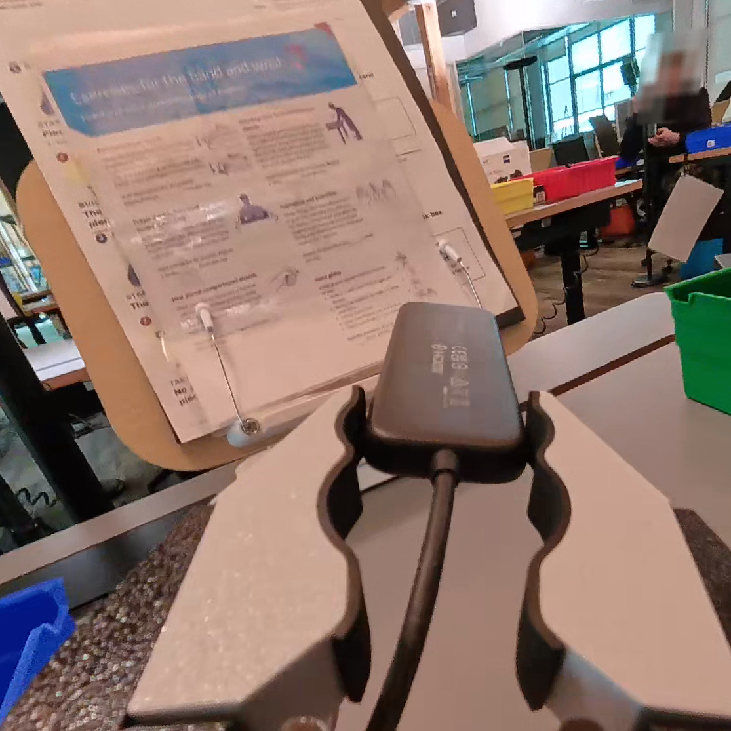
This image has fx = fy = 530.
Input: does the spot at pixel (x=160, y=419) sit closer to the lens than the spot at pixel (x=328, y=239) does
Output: yes
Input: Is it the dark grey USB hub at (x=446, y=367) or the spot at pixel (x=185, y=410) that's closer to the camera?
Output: Closer: the dark grey USB hub at (x=446, y=367)
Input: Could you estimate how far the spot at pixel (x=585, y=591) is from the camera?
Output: 0.069 meters from the camera.
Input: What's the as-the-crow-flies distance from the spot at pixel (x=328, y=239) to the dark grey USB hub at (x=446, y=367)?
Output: About 0.302 meters, straight-line.
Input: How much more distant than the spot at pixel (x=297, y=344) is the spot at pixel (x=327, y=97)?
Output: Around 0.071 meters deeper.
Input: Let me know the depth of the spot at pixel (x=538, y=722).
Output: Somewhere near 0.206 meters.
